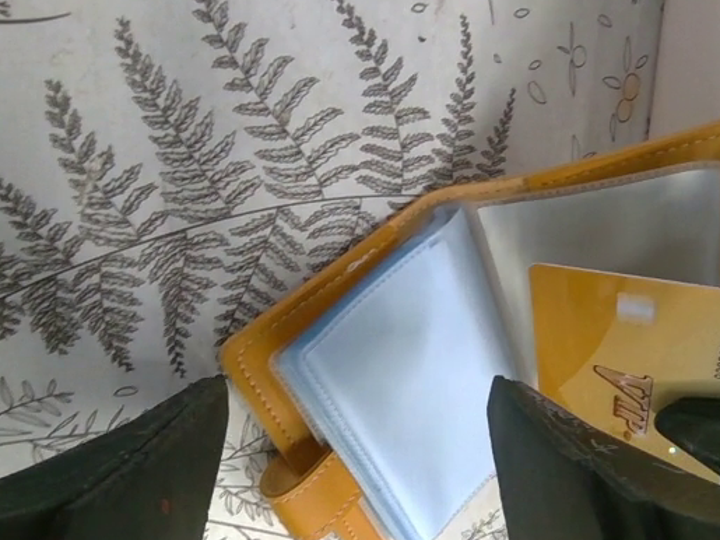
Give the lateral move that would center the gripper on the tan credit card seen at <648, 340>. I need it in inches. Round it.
3 in right.
